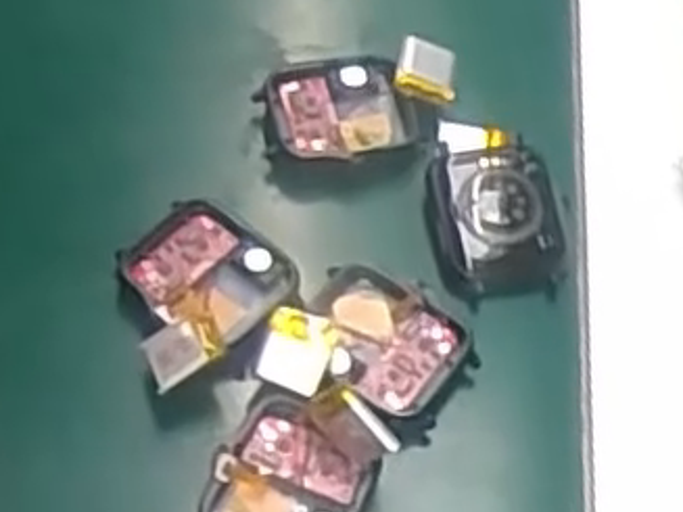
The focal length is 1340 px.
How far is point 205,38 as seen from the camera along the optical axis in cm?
42.6

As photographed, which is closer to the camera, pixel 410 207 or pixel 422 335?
pixel 422 335

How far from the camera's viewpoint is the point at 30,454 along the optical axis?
0.35m

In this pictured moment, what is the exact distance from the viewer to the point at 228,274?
372 mm

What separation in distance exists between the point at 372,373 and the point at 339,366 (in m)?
0.01

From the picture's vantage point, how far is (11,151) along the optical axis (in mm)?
393

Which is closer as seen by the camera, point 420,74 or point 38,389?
point 38,389

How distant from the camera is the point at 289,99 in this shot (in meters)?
0.40

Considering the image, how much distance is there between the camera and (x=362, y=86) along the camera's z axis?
0.41m

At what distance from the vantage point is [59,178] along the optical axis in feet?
1.28

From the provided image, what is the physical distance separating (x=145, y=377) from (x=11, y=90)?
10.3 cm

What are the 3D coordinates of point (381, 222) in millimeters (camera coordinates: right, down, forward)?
(12, -10, 409)

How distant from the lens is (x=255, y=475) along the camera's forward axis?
0.34 metres

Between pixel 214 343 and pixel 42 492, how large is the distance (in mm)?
58

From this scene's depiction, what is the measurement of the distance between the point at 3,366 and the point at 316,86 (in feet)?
0.41

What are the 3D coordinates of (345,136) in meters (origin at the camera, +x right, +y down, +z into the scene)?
(0.001, -0.035, 0.397)

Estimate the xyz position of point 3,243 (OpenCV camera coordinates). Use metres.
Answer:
(-0.095, -0.004, 0.377)

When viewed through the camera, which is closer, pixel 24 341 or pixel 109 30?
pixel 24 341

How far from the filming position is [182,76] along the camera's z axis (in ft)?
1.37

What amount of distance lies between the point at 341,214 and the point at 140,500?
0.355ft

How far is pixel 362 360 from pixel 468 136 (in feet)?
0.27
